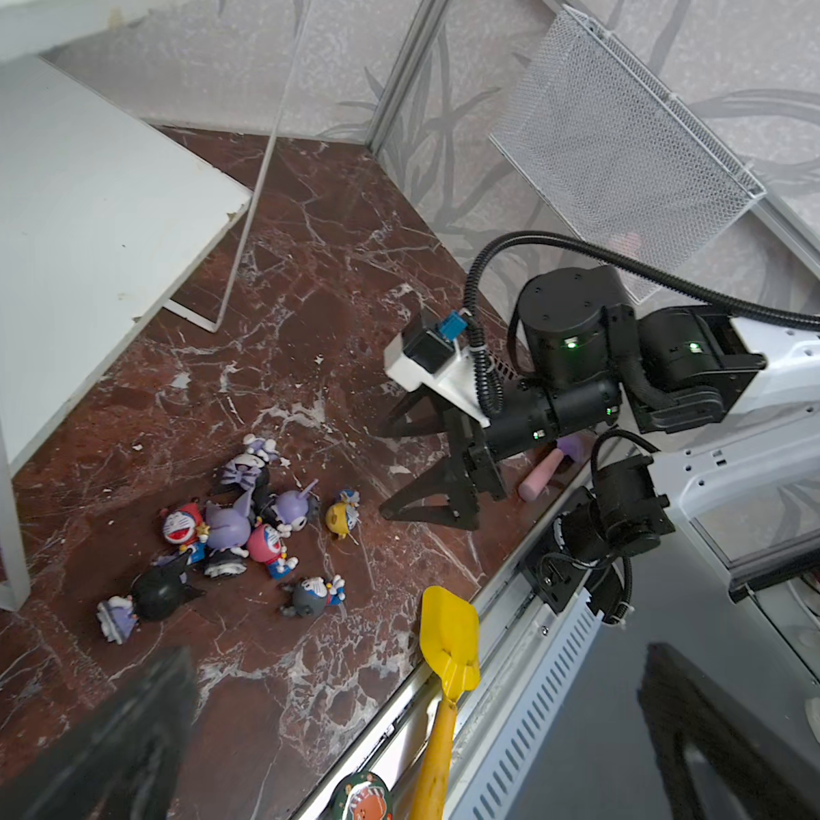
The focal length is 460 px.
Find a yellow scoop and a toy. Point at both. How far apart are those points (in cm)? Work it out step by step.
Yellow scoop: at (450, 622), depth ≈ 44.2 cm
Toy: at (313, 593), depth ≈ 38.1 cm
Gap across the image ≈ 12.7 cm
Depth gap = 44.2 - 38.1 = 6.1 cm
Distance = √(gap across the image² + depth gap²) = √(12.7² + 6.1²) = 14.1 cm
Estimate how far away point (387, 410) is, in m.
0.572
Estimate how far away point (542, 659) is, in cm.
49.4
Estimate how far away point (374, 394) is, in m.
0.576
